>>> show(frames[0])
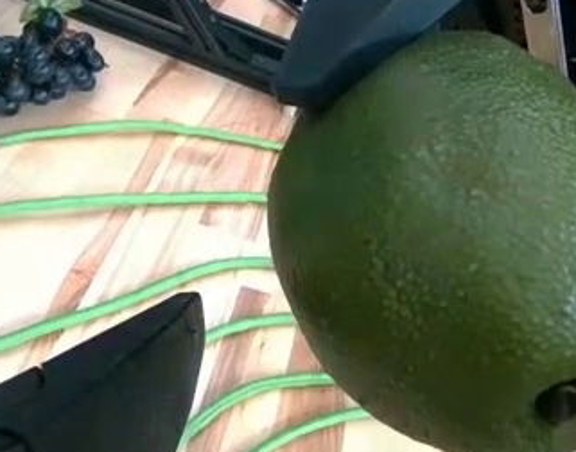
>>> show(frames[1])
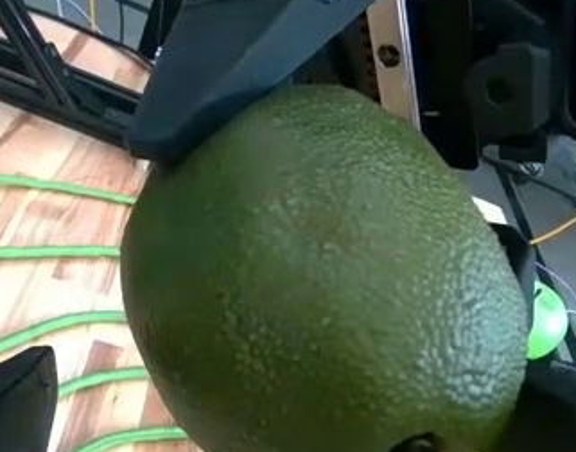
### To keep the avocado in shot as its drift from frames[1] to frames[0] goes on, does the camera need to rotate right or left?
right

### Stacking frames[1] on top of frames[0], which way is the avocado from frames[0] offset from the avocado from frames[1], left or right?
right

